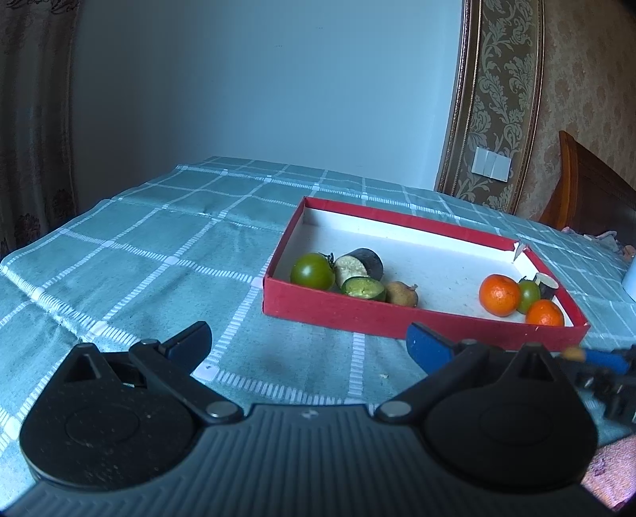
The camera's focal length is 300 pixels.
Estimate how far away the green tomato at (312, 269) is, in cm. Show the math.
Physical size ~ 3.2 cm
Edges: (292, 267), (334, 273)
Apparent size = sqrt((334 - 292)**2 + (273 - 267)**2) = 42 px
Distance = focal length * physical size / apparent size = 300 * 3.2 / 42 = 22.9 cm
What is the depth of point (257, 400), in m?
0.148
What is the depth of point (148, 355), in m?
0.081
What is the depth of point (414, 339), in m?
0.128
